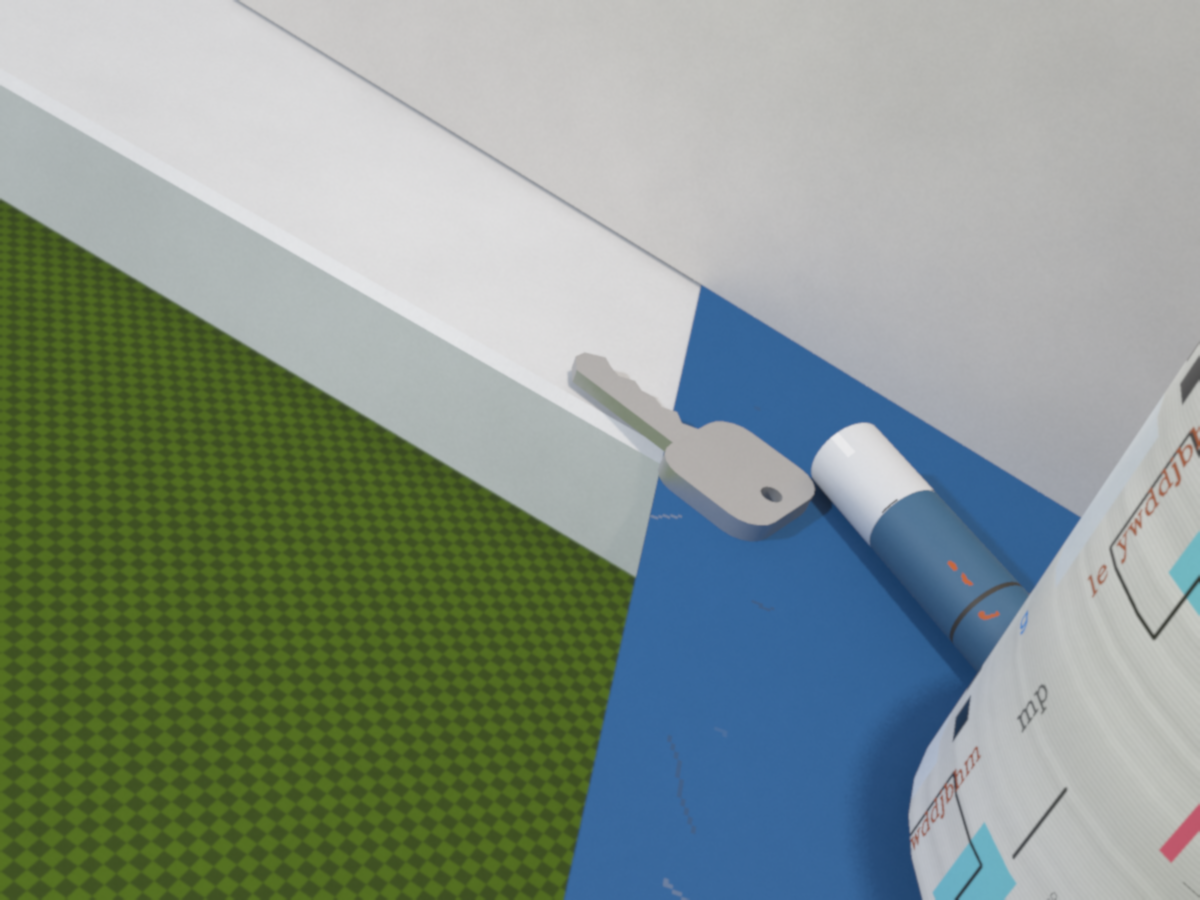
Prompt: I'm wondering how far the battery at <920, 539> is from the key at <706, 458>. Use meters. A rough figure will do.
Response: 0.04 m

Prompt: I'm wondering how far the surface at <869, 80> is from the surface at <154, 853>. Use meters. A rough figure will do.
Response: 0.82 m

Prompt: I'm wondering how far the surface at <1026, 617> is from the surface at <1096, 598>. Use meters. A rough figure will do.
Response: 0.02 m

